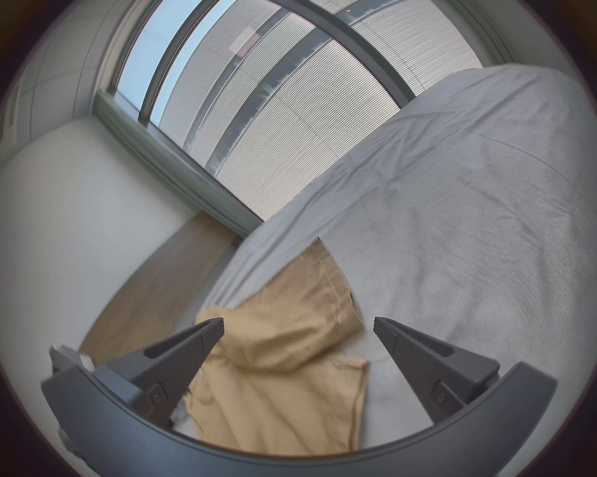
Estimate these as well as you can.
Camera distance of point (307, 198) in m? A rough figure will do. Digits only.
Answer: 0.72
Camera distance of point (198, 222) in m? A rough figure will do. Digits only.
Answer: 1.20
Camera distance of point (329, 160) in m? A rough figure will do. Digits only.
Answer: 1.02
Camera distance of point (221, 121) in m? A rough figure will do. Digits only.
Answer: 0.96
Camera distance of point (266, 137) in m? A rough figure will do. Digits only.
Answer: 0.99
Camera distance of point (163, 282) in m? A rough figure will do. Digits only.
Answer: 0.79
